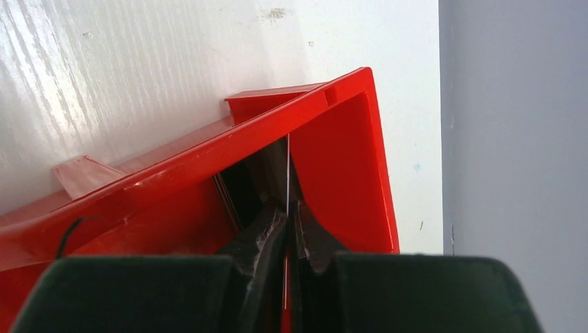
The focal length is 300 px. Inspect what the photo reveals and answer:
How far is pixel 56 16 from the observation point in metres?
0.123

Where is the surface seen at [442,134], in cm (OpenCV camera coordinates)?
(20.8, -4.2, 41.1)

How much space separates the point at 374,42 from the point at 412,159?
5.94 inches

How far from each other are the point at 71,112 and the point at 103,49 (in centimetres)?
3.2

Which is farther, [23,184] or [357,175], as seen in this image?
[357,175]

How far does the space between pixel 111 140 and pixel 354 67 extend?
0.201 meters

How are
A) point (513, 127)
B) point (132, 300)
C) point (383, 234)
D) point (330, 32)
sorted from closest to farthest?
1. point (132, 300)
2. point (383, 234)
3. point (330, 32)
4. point (513, 127)

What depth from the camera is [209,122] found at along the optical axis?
176mm

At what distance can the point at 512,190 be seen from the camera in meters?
0.405

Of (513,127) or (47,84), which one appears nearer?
(47,84)

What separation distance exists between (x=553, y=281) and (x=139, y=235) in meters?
0.513

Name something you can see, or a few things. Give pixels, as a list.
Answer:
- edge-on thin credit card (288, 173)

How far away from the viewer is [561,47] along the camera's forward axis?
324mm

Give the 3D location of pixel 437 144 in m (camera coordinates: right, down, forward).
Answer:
(0.199, -0.028, 0.405)

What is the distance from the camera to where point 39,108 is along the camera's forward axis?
123mm

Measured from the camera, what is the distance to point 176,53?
158mm

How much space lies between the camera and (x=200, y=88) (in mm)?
170

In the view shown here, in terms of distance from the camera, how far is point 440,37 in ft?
1.243
